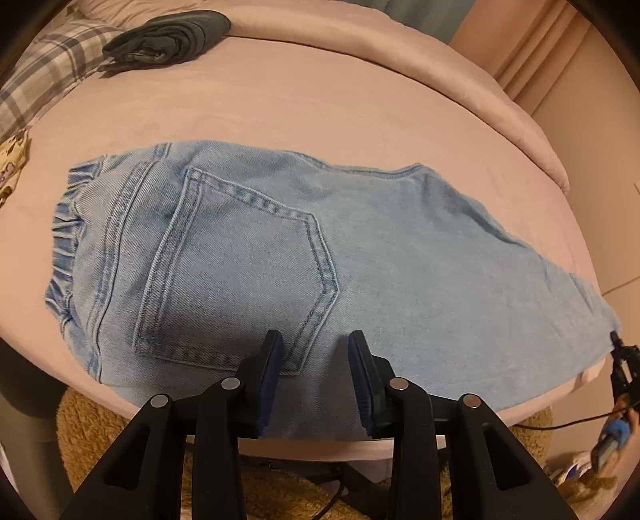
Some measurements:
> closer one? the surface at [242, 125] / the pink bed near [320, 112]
surface at [242, 125]
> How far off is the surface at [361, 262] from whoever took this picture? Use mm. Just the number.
145
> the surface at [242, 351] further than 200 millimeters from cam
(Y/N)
N
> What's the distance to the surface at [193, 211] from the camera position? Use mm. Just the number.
111
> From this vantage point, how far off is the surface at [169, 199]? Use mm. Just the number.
106
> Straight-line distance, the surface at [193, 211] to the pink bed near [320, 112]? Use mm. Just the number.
213
